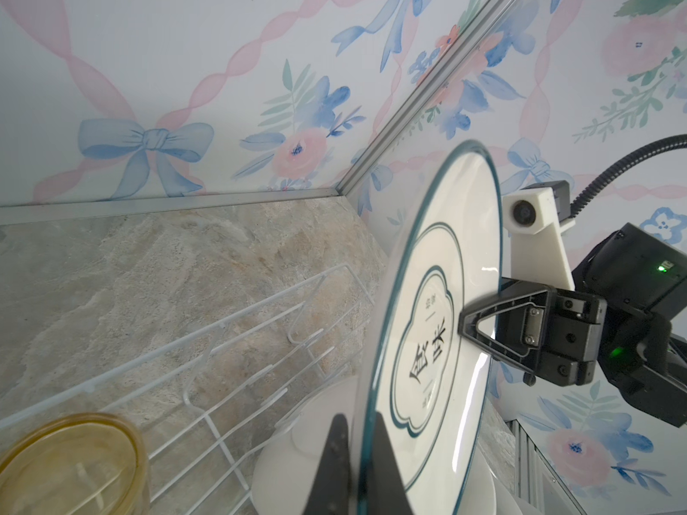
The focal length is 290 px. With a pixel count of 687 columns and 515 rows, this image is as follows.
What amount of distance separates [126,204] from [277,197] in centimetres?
26.2

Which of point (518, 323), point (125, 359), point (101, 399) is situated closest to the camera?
point (518, 323)

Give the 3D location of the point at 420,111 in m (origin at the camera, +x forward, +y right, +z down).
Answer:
(0.685, 0.184, -0.323)

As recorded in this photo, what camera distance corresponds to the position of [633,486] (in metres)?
0.602

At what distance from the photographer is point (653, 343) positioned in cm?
24.1

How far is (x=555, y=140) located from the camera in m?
0.563

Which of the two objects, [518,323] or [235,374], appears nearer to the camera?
[518,323]

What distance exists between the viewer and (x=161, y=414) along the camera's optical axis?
0.271 metres

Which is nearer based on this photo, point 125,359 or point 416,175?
point 125,359

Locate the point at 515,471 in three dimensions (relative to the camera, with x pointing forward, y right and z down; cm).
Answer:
(57.9, 36.1, 42.1)

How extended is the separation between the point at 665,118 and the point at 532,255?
510 mm

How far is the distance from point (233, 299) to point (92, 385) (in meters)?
0.160

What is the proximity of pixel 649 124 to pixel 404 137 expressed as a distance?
17.76 inches

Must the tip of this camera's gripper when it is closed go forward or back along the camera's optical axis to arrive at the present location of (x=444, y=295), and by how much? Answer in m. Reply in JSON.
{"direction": "forward", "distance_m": 0.071}

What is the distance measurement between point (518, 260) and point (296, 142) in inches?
16.73

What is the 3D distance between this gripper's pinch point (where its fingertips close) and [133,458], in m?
0.143

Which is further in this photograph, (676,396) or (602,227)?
(602,227)

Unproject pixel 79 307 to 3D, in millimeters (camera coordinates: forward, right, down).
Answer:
(280, -247, 44)

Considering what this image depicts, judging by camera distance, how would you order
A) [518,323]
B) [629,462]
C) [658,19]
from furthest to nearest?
[629,462], [658,19], [518,323]

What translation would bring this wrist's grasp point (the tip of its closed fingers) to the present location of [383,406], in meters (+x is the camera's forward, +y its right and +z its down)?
(0.024, 0.013, 0.004)

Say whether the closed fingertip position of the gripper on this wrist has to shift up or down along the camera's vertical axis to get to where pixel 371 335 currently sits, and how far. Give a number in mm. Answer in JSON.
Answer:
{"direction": "up", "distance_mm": 33}

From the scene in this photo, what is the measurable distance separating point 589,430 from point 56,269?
0.973 metres

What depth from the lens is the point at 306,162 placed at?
0.616 metres

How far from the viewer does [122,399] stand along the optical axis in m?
0.259

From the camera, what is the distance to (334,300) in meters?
0.512

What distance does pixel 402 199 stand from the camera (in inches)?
29.69

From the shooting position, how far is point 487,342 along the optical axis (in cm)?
20.7
